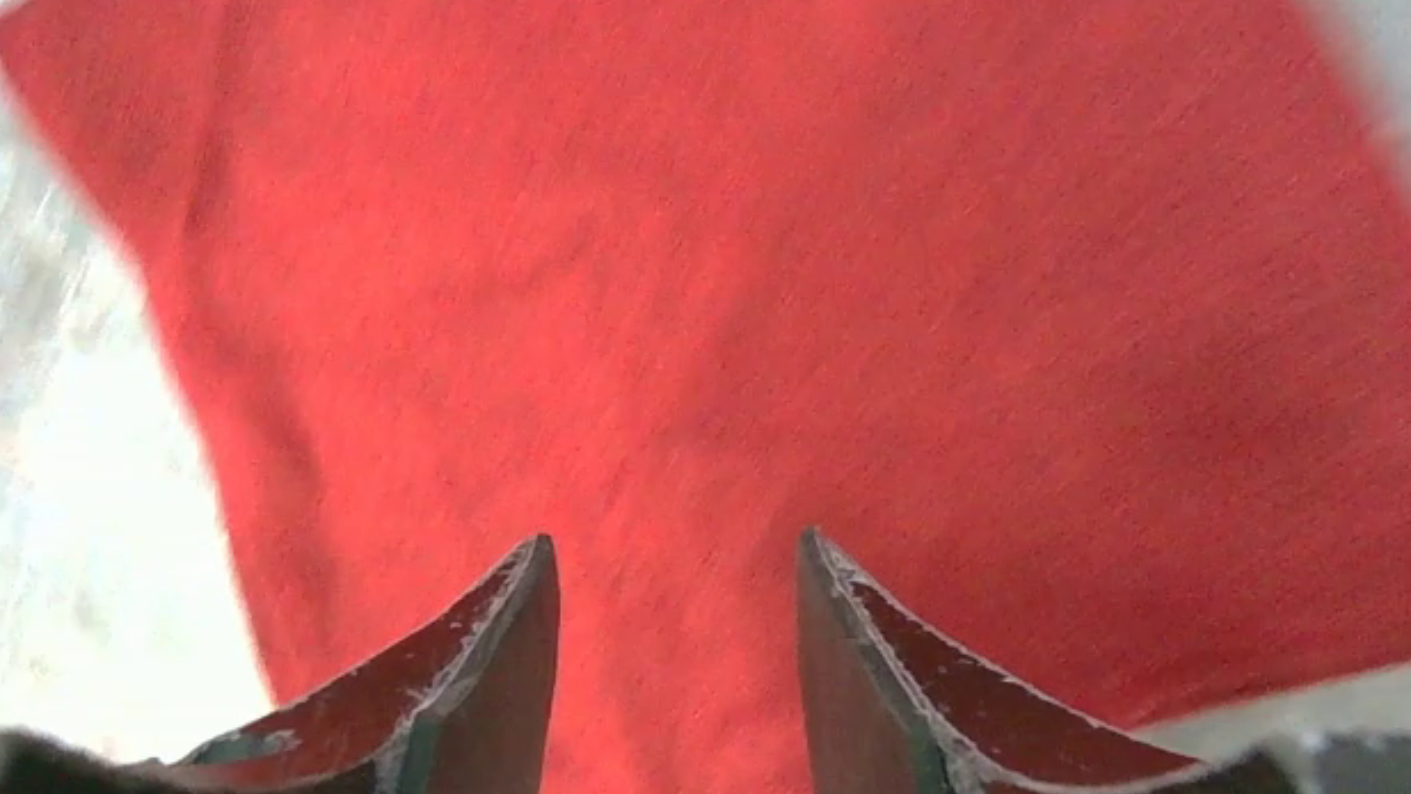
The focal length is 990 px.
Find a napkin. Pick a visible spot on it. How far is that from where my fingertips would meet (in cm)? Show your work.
Where the fingertips would meet: at (675, 559), depth ≈ 15.0 cm
Napkin: at (819, 239), depth ≈ 19.3 cm
Forward = object depth − fingertip depth = 19.3 − 15.0 = 4.3 cm
Right of the fingertips ≈ 2.8 cm
Down from the fingertips ≈ -5.7 cm
Distance = √(forward² + right² + down²) = √(4.3² + 2.8² + (-5.7)²) = 7.7 cm
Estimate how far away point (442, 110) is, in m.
0.224
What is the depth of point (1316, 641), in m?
0.165
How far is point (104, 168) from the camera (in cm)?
25.9
